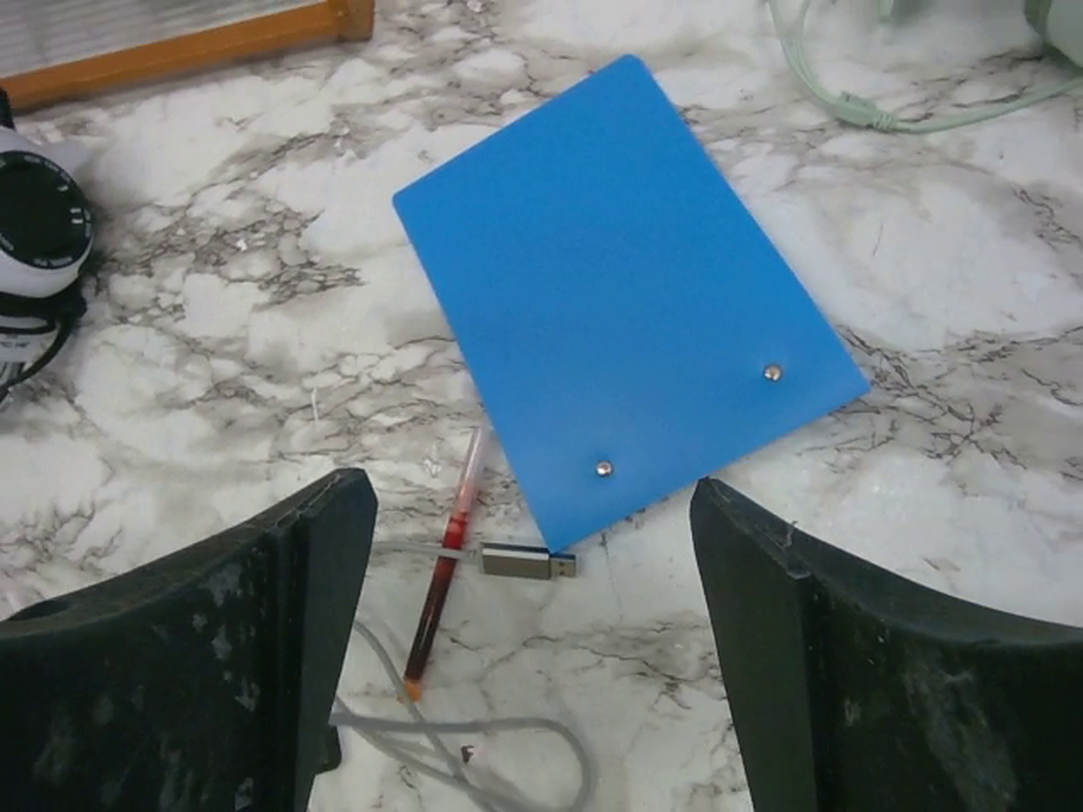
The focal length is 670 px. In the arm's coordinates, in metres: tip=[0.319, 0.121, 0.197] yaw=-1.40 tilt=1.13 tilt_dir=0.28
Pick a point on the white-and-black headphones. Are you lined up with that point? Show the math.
White-and-black headphones: pixel (46, 224)
Spot straight below the gripper: (627, 539)
Gap right in the image ≈ -0.326 m
Gap up in the image ≈ 0.188 m
Image right, in the arm's axes = (cos(yaw), sin(yaw)) = (cos(-1.40), sin(-1.40)) = (0.170, -0.985)
Image up, in the arm's axes = (-sin(yaw), cos(yaw)) = (0.985, 0.170)
Move = gap right · image right + gap up · image up = -0.326 · (0.170, -0.985) + 0.188 · (0.985, 0.170) = (0.130, 0.353) m
Goal = tip + move = (0.319, 0.121) + (0.130, 0.353) = (0.449, 0.474) m
Length of the move = √(0.130² + 0.353²) = 0.376 m
Lined up (within 0.02 m)? 0.376 ≥ 0.02, so no
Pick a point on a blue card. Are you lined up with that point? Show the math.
Blue card: pixel (626, 312)
Spot straight below the gripper: (627, 539)
Gap right in the image ≈ 0.007 m
Gap up in the image ≈ 0.109 m
Image right, in the arm's axes = (cos(yaw), sin(yaw)) = (cos(-1.40), sin(-1.40)) = (0.170, -0.985)
Image up, in the arm's axes = (-sin(yaw), cos(yaw)) = (0.985, 0.170)
Move = gap right · image right + gap up · image up = 0.007 · (0.170, -0.985) + 0.109 · (0.985, 0.170) = (0.109, 0.012) m
Goal = tip + move = (0.319, 0.121) + (0.109, 0.012) = (0.428, 0.133) m
Length of the move = √(0.109² + 0.012²) = 0.110 m
Lined up (within 0.02 m)? 0.110 ≥ 0.02, so no
